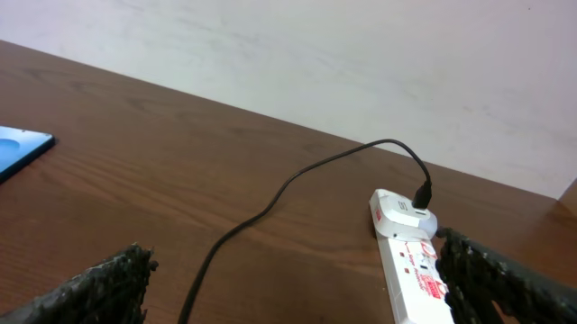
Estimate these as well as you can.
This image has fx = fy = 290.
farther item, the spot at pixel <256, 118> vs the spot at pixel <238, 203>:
The spot at pixel <256, 118>.
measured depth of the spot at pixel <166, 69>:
0.603 meters.
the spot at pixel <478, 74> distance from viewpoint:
0.531 meters.
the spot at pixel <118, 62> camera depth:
0.609 meters.
